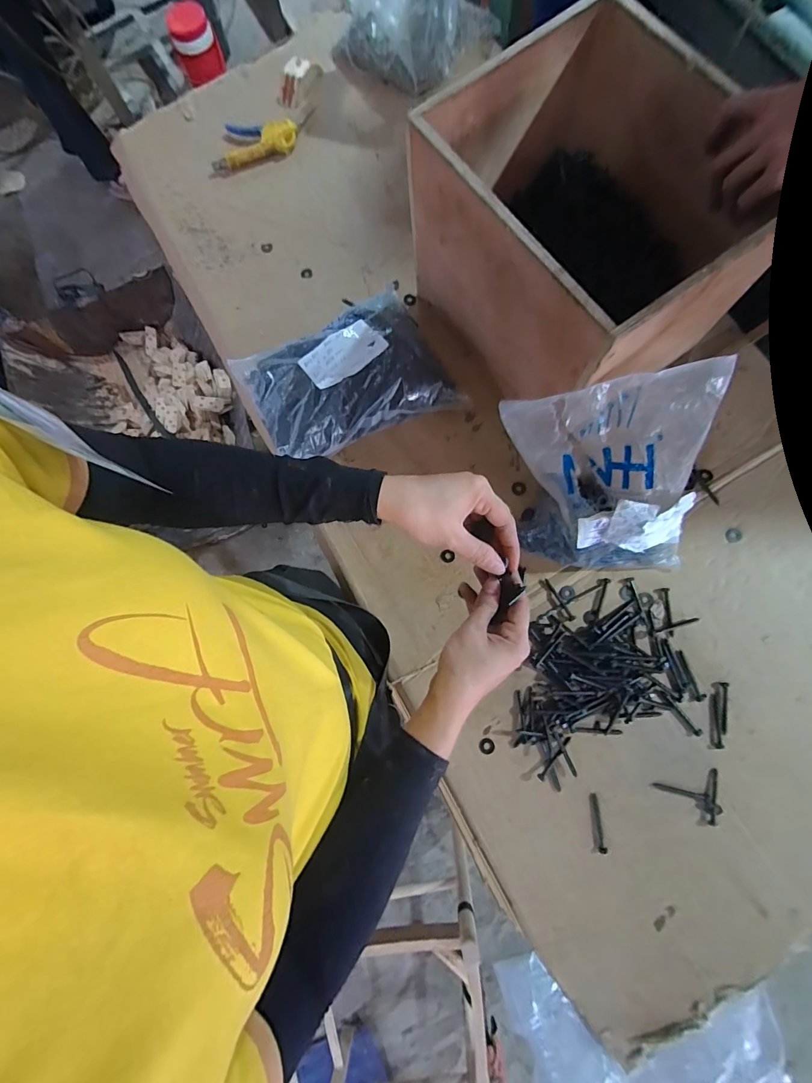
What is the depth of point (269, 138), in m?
0.697
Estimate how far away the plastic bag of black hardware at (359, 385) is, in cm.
58.2
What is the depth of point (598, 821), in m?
0.492
